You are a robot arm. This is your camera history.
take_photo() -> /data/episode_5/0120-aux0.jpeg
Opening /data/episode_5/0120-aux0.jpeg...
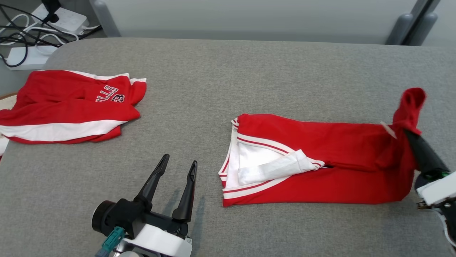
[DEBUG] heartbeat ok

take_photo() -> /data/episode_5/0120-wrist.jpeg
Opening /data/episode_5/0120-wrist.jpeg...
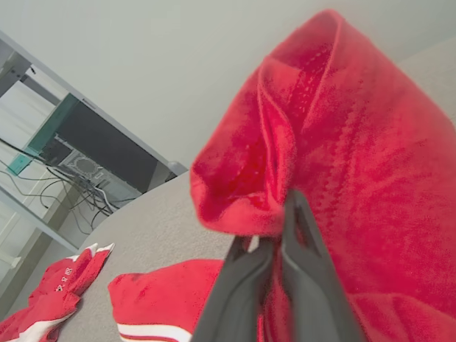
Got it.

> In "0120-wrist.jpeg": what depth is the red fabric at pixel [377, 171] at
0.110 meters.
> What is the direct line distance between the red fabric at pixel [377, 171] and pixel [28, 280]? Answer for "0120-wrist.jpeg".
2.433 meters.
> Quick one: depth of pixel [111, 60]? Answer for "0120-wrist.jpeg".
0.805 meters.
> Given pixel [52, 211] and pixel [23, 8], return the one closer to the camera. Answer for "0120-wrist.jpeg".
Pixel [23, 8].
